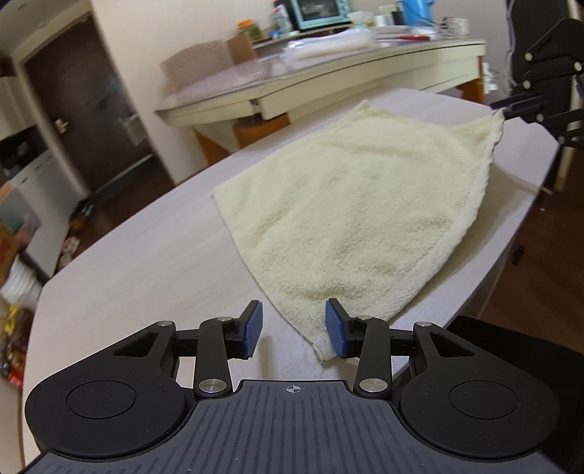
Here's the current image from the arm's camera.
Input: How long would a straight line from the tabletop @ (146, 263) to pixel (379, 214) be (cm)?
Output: 24.1cm
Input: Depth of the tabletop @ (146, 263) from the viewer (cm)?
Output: 26.7cm
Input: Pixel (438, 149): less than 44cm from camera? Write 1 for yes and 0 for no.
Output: 1
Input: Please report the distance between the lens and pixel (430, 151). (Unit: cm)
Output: 26.5cm
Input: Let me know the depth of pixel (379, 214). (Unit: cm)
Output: 21.3cm
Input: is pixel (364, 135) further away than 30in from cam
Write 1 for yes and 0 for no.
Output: 0
